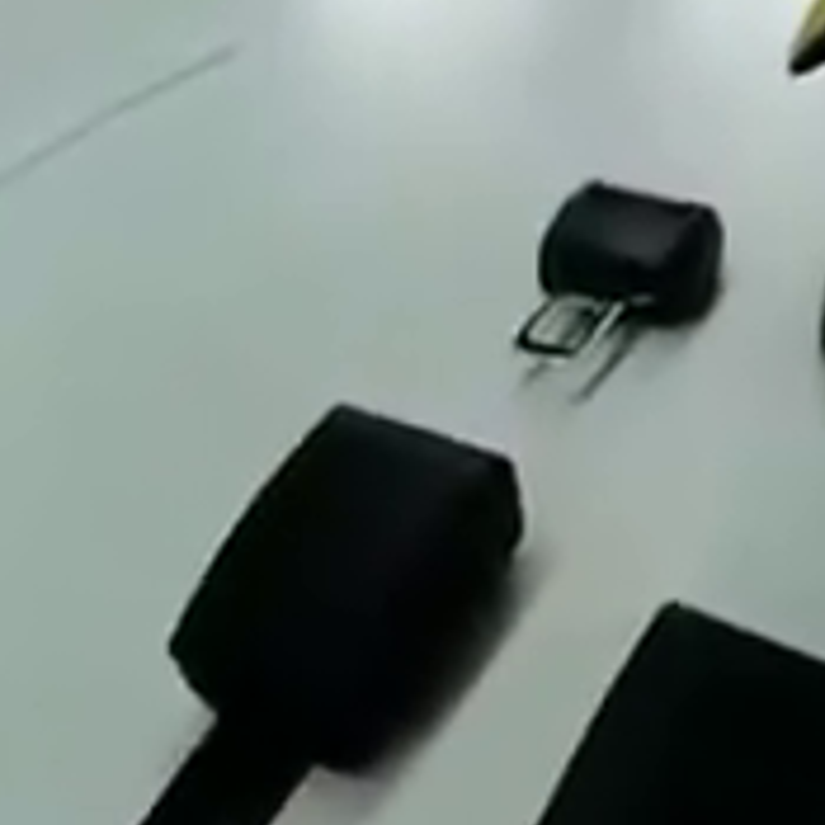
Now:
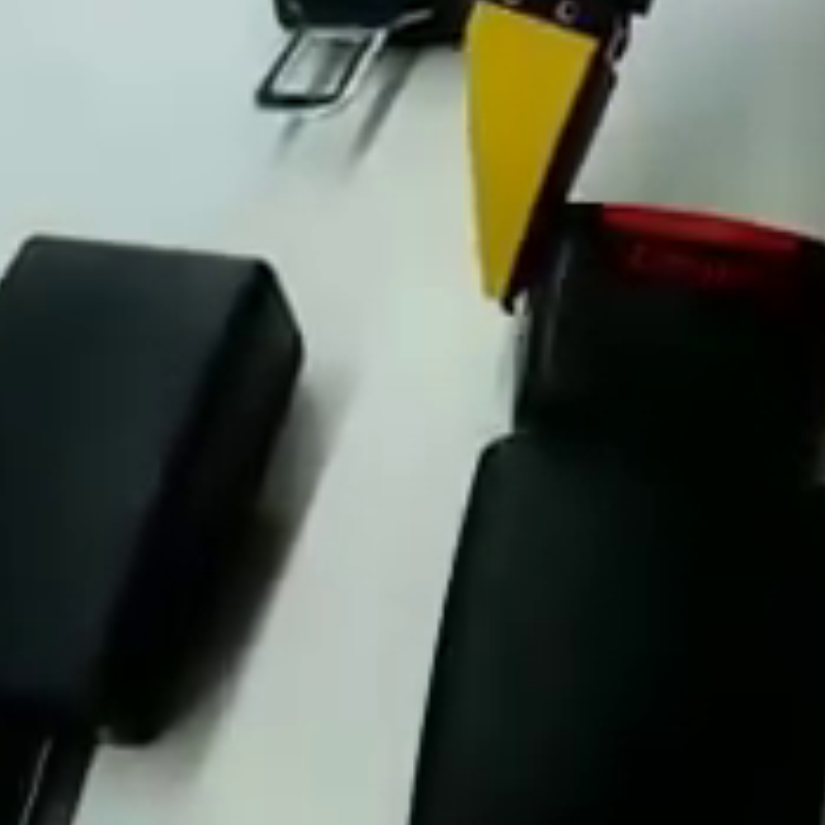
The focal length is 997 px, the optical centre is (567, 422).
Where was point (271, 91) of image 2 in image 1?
[526, 338]
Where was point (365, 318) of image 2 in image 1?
[571, 516]
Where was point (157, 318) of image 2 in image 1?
[422, 479]
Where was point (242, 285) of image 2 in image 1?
[487, 470]
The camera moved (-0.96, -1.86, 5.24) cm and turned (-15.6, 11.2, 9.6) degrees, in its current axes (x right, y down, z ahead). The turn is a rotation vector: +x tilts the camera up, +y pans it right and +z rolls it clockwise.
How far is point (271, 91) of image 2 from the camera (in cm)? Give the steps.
Match in image 1: (526, 338)
Lens distortion: too large to triangulate
Depth ≈ 21.2 cm
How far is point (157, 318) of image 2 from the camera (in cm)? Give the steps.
Match in image 1: (422, 479)
Lens distortion: too large to triangulate
Depth ≈ 14.1 cm
